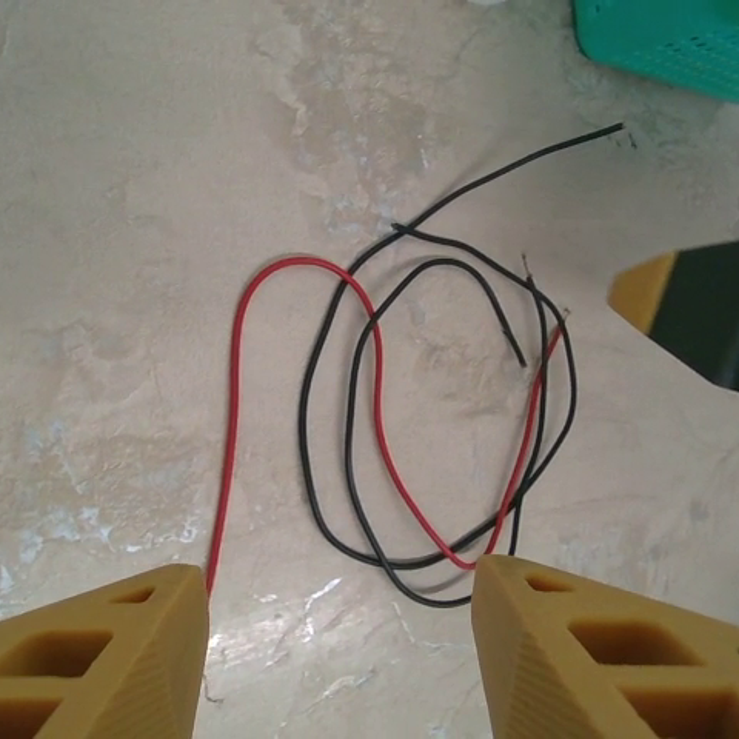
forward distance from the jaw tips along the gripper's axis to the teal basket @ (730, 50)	303 millimetres.
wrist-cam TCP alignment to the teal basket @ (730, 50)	Right 218 millimetres / up 85 millimetres.
